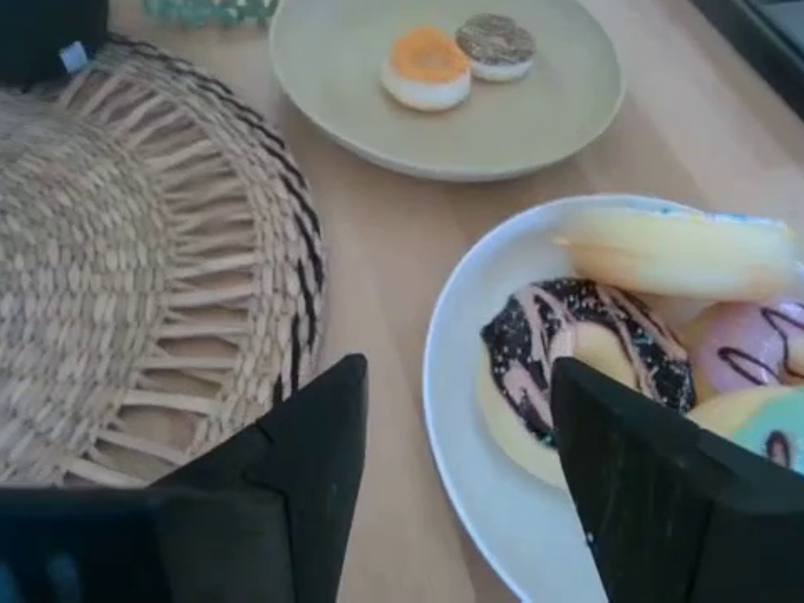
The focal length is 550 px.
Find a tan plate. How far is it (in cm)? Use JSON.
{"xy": [525, 123], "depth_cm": 30.2}
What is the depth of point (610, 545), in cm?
8.5
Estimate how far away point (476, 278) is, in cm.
23.2
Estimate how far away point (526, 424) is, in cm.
18.6
